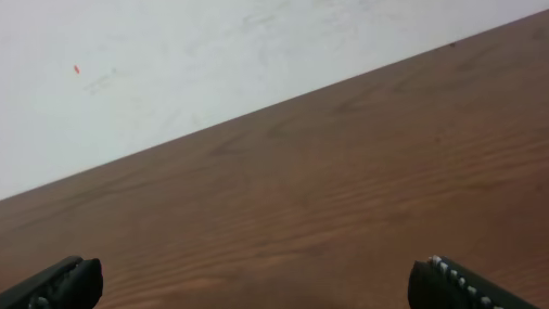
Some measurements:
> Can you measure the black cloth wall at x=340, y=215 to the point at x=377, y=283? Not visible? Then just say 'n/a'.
n/a
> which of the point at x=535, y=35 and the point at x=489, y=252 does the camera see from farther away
The point at x=535, y=35.
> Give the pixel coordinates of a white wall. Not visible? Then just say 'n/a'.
x=180, y=55
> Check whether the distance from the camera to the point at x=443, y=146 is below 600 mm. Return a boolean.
True
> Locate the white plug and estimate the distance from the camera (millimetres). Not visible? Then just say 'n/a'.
n/a
